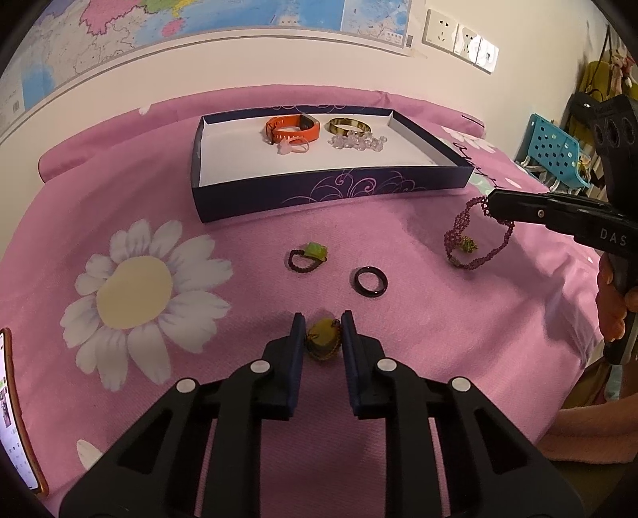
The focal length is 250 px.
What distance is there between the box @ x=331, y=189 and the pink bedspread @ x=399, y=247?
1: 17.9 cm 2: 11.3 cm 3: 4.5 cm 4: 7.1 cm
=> 4
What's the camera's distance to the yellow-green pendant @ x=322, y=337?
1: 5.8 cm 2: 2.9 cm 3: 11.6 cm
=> 3
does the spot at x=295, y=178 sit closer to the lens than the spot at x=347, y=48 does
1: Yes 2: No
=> 1
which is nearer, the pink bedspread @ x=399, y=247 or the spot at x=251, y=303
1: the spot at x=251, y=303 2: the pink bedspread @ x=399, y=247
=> 1
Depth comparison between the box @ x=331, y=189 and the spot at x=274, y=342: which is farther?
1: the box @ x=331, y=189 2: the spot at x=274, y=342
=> 1
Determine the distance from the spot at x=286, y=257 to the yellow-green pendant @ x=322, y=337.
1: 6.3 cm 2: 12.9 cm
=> 1
